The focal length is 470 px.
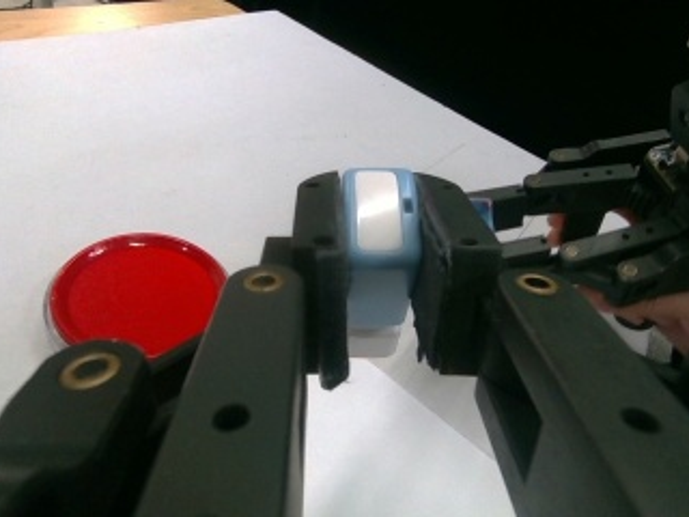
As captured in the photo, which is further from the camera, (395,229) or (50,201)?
(50,201)

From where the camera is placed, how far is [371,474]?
193 mm

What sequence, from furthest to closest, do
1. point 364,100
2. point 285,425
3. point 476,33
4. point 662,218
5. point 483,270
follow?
point 476,33 → point 364,100 → point 662,218 → point 483,270 → point 285,425

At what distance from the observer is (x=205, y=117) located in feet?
1.178

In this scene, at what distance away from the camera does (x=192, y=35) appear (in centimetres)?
46.3

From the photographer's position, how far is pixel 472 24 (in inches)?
28.09

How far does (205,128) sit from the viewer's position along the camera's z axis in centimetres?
34.7

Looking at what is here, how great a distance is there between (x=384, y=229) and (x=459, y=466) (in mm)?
153

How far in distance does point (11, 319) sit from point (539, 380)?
0.214 meters

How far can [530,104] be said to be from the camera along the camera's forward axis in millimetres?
741

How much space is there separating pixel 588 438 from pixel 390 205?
62 mm

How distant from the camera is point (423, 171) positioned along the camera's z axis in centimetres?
39.3

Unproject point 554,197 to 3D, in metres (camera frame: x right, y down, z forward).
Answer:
(0.098, -0.029, 0.219)

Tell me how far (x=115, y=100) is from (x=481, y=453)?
0.335 metres

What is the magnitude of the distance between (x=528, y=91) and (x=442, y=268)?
0.748 meters

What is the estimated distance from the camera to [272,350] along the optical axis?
0.063 m

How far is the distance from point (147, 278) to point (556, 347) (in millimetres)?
194

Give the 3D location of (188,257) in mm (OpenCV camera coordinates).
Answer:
(-78, -1, 232)

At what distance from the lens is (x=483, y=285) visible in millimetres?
84

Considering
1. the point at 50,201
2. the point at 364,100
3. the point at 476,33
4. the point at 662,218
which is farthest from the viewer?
the point at 476,33

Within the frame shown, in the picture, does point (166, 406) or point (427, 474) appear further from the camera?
point (427, 474)

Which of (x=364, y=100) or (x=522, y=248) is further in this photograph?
(x=364, y=100)

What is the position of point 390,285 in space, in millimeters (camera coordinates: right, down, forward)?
(10, 6, 101)
